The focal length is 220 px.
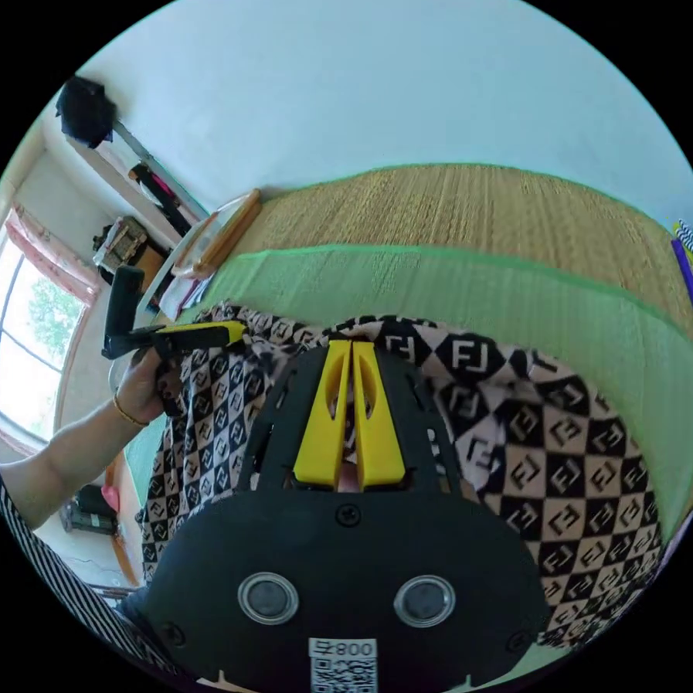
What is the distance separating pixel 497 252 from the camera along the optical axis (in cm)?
24.3

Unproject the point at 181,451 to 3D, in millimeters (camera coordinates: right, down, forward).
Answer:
(-326, 203, 325)

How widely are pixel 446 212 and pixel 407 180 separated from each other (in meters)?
0.170

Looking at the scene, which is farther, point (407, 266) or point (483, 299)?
point (407, 266)

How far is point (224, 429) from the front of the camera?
0.299 metres

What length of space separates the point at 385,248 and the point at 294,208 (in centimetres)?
40.5

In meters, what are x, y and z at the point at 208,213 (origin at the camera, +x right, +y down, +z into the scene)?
(-0.806, -0.774, 0.986)

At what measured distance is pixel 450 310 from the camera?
24.2 cm

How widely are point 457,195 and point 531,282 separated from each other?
22.9 cm

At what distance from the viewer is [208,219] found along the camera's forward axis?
840 millimetres

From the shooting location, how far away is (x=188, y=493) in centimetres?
27.5

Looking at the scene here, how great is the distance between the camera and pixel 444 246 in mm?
285

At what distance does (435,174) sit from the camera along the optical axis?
1.219 ft

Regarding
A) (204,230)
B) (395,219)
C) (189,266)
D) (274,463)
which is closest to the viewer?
(274,463)

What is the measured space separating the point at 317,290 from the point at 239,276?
1.003 feet

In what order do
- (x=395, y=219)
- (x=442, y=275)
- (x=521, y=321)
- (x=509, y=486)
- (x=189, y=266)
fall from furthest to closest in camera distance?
(x=189, y=266), (x=395, y=219), (x=442, y=275), (x=521, y=321), (x=509, y=486)

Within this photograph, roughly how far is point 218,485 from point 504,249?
543 millimetres

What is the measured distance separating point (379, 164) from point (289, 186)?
0.366 meters

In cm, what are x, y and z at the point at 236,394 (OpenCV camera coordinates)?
(-17.3, 7.4, 31.4)

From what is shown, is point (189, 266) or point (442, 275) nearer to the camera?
point (442, 275)

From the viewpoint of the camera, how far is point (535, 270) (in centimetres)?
20.9

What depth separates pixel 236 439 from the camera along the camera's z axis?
0.279 m
